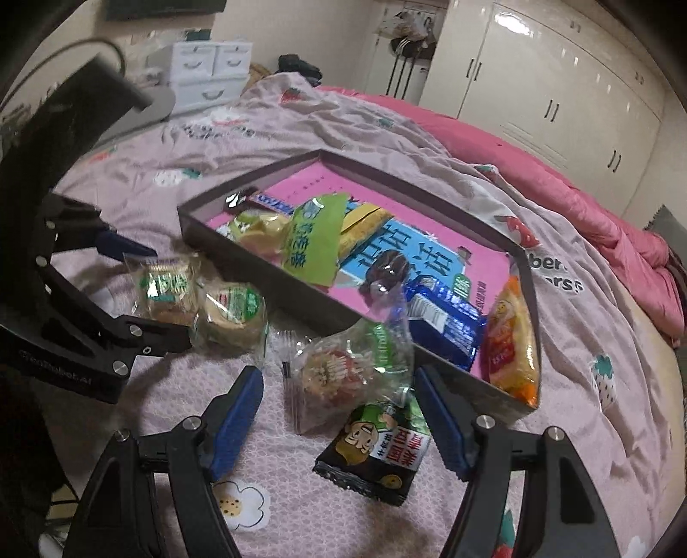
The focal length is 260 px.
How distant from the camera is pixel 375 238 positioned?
0.25 metres

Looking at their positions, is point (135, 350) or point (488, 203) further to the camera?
point (488, 203)

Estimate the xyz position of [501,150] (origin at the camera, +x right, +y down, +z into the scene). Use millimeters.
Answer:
(474, -441, 576)

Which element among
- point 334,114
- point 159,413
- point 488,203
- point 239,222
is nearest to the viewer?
point 159,413

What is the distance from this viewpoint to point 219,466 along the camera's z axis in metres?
0.06

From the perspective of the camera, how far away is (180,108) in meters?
0.88

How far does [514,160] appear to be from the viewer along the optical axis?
55.3 centimetres

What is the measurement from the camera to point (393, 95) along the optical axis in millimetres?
2480

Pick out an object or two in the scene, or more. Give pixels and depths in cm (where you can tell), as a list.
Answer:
- black sachet [378, 455]: 11.3 cm
- clear bag [343, 368]

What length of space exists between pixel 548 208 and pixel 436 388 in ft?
2.52

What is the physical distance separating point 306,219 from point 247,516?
0.20 meters

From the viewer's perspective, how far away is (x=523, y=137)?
1652 millimetres

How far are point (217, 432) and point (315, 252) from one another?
140 mm

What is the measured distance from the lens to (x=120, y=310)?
0.14 metres

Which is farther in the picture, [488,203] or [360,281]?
[488,203]

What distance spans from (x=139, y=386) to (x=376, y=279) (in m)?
0.17

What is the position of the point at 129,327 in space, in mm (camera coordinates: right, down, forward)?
(-98, 13, 92)

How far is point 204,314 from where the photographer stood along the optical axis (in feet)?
0.45
